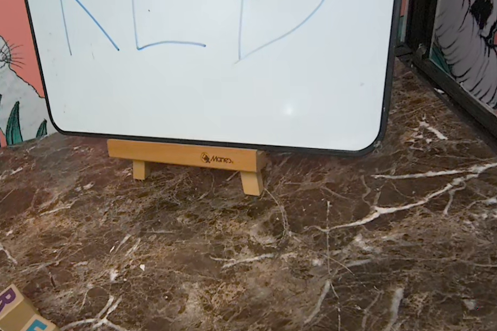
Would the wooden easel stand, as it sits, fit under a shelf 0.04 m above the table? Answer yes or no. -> No
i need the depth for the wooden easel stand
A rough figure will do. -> 0.36 m
